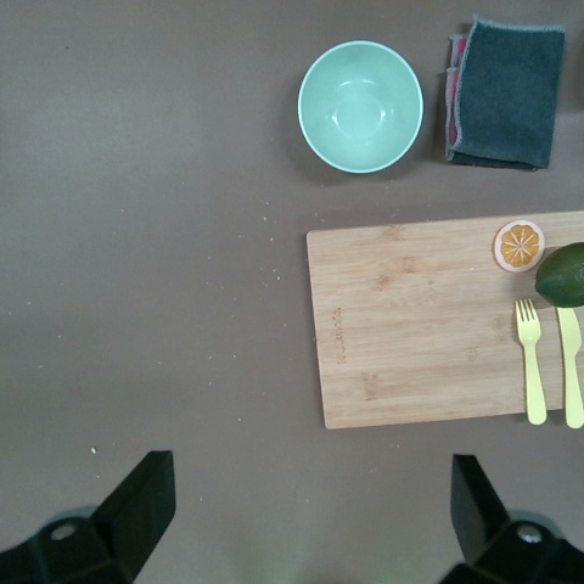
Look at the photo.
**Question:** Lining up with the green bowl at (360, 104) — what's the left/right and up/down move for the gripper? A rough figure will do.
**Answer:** Slide 3 centimetres to the right and 22 centimetres up.

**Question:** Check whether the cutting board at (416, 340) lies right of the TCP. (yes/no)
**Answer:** Yes.

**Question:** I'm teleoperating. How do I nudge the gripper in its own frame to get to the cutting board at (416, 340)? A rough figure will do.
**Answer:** The TCP reaches the cutting board at (416, 340) after a tool-frame translation of 9 centimetres to the right, 4 centimetres down and 38 centimetres forward.

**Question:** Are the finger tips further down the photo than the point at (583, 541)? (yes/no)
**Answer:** No.

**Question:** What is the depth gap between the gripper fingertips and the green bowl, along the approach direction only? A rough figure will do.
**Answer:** I'd say 35 centimetres.

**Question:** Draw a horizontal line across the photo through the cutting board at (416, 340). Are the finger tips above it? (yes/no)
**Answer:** No.

